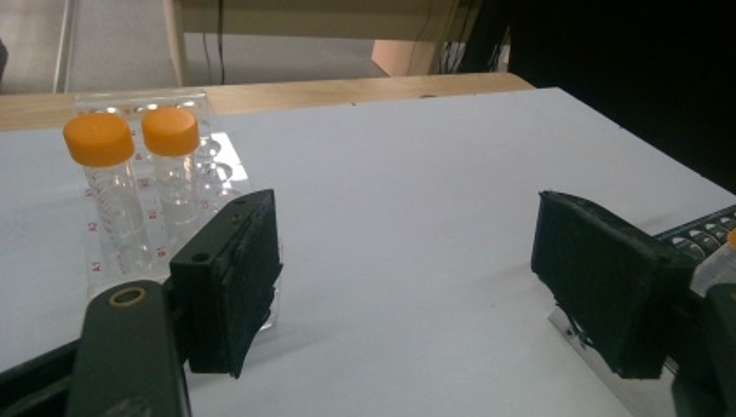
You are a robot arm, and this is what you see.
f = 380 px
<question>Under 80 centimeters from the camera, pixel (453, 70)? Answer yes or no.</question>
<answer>no</answer>
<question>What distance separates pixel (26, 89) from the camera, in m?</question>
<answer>Roughly 1.471 meters from the viewpoint.</answer>
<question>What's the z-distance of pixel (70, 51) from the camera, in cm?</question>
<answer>Close to 177.0 centimeters.</answer>
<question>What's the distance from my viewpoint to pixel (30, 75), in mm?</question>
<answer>Roughly 1551 millimeters from the viewpoint.</answer>
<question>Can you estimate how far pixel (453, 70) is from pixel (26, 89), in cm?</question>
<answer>Estimated: 181.3 centimeters.</answer>
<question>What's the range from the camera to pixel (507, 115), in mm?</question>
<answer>It's about 511 millimeters away.</answer>
